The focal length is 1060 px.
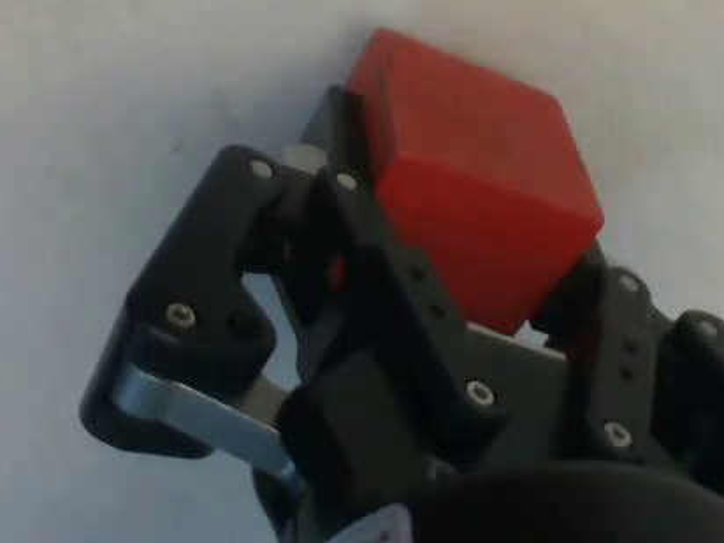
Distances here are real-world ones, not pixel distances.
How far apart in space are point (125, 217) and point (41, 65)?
0.163ft

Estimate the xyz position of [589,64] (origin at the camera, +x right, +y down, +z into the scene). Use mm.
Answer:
(58, -52, 279)

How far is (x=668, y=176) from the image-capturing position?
1.002 ft

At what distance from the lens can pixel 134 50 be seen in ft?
0.86

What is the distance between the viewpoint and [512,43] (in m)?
0.27

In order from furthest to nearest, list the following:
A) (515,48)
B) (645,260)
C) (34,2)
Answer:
(645,260) > (515,48) > (34,2)

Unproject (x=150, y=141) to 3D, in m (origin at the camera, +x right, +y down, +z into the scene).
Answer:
(-0.055, -0.034, 0.279)

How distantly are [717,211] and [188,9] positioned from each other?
0.16 meters

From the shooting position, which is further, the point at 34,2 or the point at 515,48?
the point at 515,48

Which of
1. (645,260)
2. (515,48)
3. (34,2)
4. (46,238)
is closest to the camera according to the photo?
(34,2)

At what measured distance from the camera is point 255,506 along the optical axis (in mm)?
390

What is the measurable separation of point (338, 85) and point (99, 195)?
0.237 feet

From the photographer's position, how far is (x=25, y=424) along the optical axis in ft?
1.14

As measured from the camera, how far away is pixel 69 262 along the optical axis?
0.30 meters

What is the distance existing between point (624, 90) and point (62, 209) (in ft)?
0.50

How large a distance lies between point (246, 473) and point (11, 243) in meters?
0.13

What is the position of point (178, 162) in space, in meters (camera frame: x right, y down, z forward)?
(-0.049, -0.029, 0.284)

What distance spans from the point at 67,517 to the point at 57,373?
0.254ft

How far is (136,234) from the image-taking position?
299 mm

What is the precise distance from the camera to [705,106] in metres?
0.29

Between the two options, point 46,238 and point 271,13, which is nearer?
point 271,13

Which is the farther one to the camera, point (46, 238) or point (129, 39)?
point (46, 238)

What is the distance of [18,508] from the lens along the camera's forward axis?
14.84 inches
